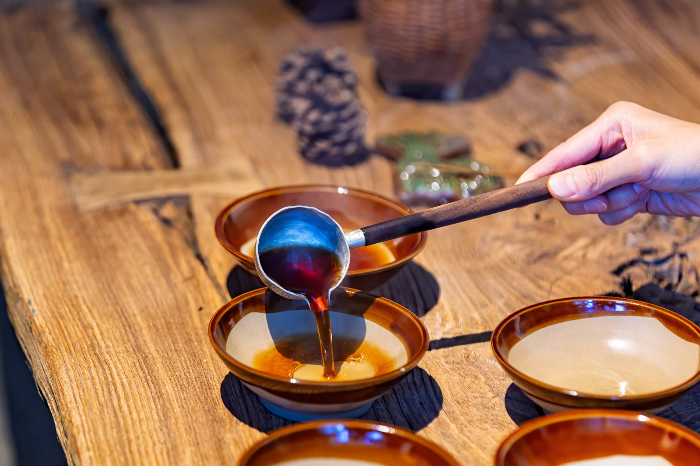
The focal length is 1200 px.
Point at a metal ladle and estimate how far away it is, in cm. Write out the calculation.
Location: (387, 230)
Edges: (255, 251), (548, 192)
Apparent span = √((548 − 255)² + (251 − 192)²) = 299 px
Actual span ≈ 20.7 cm
Depth = focal length × actual span ÷ apparent span = 1200 × 20.7 ÷ 299 = 83.1 cm
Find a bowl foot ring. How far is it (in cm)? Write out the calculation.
Location: (312, 415)
Edges: (265, 408), (364, 413)
Apparent span = √((364 − 265)² + (413 − 408)²) = 99 px
Actual span ≈ 6.4 cm
Depth = focal length × actual span ÷ apparent span = 1200 × 6.4 ÷ 99 = 77.6 cm
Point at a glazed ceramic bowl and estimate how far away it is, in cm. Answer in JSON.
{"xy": [604, 443], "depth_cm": 71.5}
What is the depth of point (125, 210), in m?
1.042
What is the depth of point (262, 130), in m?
1.201
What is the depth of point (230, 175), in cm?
110.4
